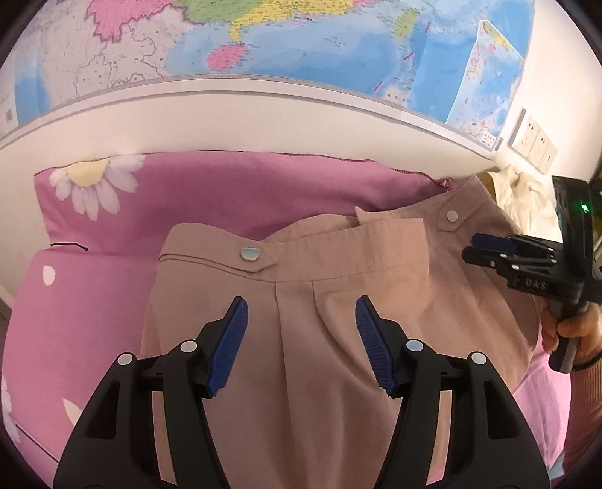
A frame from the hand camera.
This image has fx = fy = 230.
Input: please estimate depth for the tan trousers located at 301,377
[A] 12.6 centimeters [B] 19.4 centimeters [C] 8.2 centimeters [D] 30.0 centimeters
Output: [A]
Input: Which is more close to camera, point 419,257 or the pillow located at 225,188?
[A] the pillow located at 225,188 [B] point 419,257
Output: [B]
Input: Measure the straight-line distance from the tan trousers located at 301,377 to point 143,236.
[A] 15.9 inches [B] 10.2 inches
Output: [B]
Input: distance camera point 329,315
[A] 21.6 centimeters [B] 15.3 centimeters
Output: [B]
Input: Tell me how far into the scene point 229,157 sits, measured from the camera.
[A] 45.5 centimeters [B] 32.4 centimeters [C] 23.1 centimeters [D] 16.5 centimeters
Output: [C]
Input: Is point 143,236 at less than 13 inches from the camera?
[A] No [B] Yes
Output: [B]
